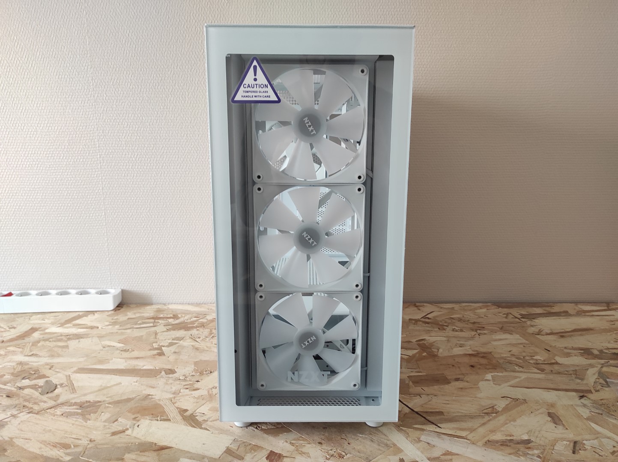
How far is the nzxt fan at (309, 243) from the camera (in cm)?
57.7
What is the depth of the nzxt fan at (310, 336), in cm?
60.2
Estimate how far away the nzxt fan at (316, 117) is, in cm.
55.1
